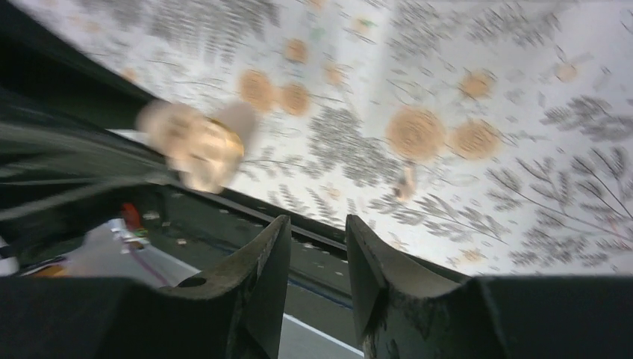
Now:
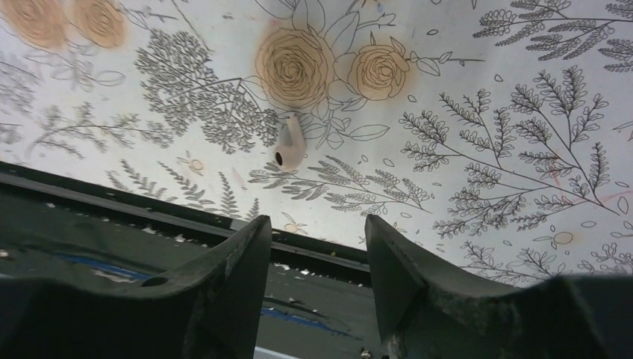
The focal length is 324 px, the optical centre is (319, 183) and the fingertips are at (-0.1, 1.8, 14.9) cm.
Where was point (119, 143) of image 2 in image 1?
[283, 173]
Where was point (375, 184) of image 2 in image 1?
[464, 217]
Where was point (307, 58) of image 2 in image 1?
[423, 129]
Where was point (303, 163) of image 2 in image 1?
[411, 197]
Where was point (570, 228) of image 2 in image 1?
[631, 270]
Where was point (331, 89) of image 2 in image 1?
[438, 149]
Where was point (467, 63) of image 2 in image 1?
[537, 140]
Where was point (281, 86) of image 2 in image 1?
[403, 145]
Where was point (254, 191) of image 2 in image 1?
[371, 215]
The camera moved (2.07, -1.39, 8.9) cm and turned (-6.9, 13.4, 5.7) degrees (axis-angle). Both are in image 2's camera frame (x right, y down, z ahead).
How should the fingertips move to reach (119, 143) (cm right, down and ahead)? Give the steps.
Same point in image 1: (283, 173)
Lens distortion: small
With the camera's turn undone = (283, 173) rotated by (6.9, -13.4, -5.7) degrees = (199, 140)
Shift in x = 199 − 119 = 80 px
Pixels from centre = 199 − 319 = -120 px
Depth = (focal length × move right − pixels from centre × move ahead) / shift = (324 × 2.07 − (-120) × 8.9) / 80 = (670.68 − (-1068)) / 80 = 1738.68 / 80 = 21.7 cm
Right of the camera = (x − centre x) × depth / focal length = (119 − 319) × 21.7 / 324 = -13.4 cm
Down from the camera = (y − centre y) × depth / focal length = (143 − 183) × 21.7 / 324 = -2.7 cm
Offset = (right, down, depth) − fingertips = (-13.4, -2.7, 21.7) − (-0.1, 1.8, 14.9) = (-13.3, -4.5, 6.8) cm
Would closing now pinch that exact spot? no
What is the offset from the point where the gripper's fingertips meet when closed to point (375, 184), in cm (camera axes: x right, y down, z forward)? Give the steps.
Same point in image 1: (464, 217)
Lens distortion: small
With the camera's turn undone = (464, 217) rotated by (6.9, -13.4, -5.7) degrees = (381, 167)
Shift in y = 167 − 184 = -17 px
Pixels from centre = 167 − 183 = -16 px
Depth = (focal length × move down − pixels from centre × move ahead) / shift = (324 × (-1.39) − (-16) × 8.9) / (-17) = (-450.36 − (-142.4)) / (-17) = -307.96 / (-17) = 18.1 cm
Right of the camera = (x − centre x) × depth / focal length = (375 − 319) × 18.1 / 324 = 3.1 cm
Down from the camera = (y − centre y) × depth / focal length = (184 − 183) × 18.1 / 324 = 0.1 cm
Offset = (right, down, depth) − fingertips = (3.1, 0.1, 18.1) − (-0.1, 1.8, 14.9) = (3.2, -1.7, 3.2) cm
Would closing now pinch that exact spot? no
